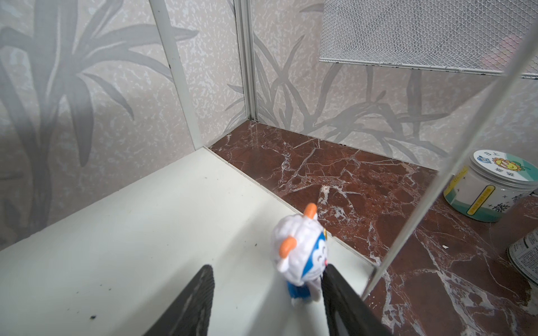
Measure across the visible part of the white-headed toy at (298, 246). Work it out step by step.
True span ~ 4.4 cm
Endpoints: (296, 214), (302, 299)
Span in pixels = sqrt((302 - 296)**2 + (299 - 214)**2) = 85 px
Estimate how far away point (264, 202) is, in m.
0.157
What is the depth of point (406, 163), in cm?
44.4
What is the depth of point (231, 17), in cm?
51.6
